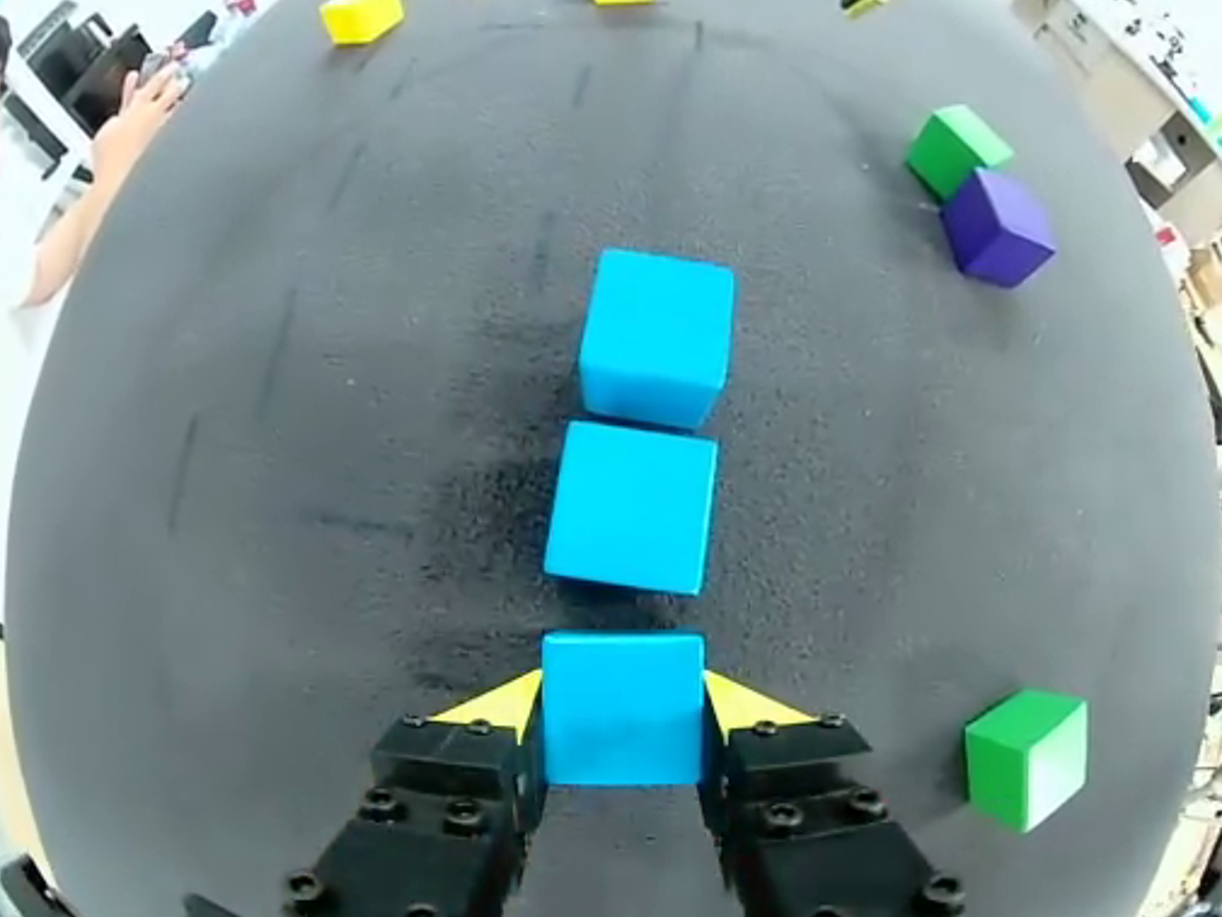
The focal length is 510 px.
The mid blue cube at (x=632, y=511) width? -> 3.0 centimeters
